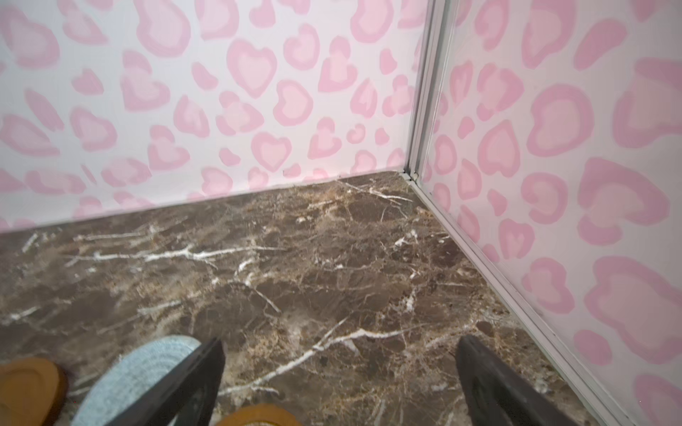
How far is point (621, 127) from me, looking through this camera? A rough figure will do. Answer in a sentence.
It's about 8 inches away.
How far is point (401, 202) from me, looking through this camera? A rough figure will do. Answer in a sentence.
It's about 16 inches away.
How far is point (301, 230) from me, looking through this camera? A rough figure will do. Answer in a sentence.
It's about 15 inches away.
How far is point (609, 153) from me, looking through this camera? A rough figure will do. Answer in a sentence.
It's about 9 inches away.
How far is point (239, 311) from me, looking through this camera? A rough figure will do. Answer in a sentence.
It's about 11 inches away.
